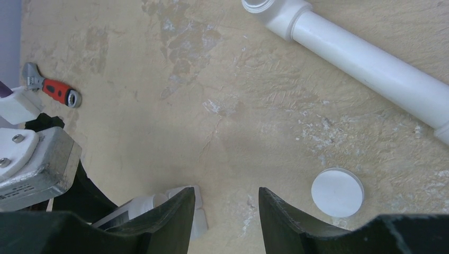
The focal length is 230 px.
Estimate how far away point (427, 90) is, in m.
0.14
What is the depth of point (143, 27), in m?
0.33
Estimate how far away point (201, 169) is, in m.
0.27
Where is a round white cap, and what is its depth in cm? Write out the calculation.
Location: (337, 187)
Edges: (320, 210), (354, 176)
Span in the image = sqrt((354 - 320)**2 + (210 - 176)**2) = 48 px
True span ~ 4.0 cm
Depth = focal length * true span / span in the image = 230 * 4.0 / 48 = 19.2 cm
